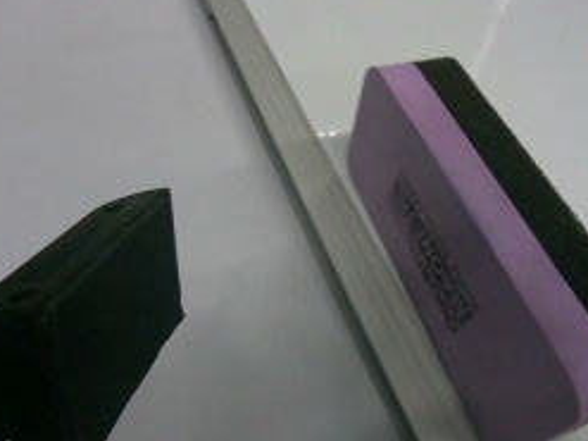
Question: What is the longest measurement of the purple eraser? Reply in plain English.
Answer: Approximately 4.3 inches.

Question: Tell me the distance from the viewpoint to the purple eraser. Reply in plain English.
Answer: The camera is 4.7 inches from the purple eraser.

